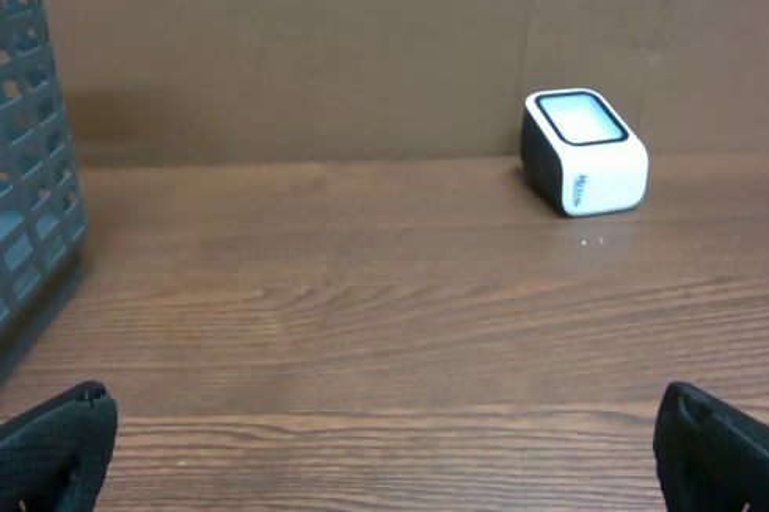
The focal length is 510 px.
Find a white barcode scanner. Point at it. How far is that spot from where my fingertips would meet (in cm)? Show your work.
Where the fingertips would meet: at (374, 411), depth ≈ 9.5 cm
White barcode scanner: at (584, 151), depth ≈ 47.6 cm
Forward = object depth − fingertip depth = 47.6 − 9.5 = 38.1 cm
Right of the fingertips ≈ 19.3 cm
Down from the fingertips ≈ -10.8 cm
Total distance = √(forward² + right² + down²) = √(38.1² + 19.3² + (-10.8)²) = 44.1 cm
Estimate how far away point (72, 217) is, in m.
0.40
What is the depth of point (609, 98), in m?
0.60
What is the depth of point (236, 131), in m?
0.64
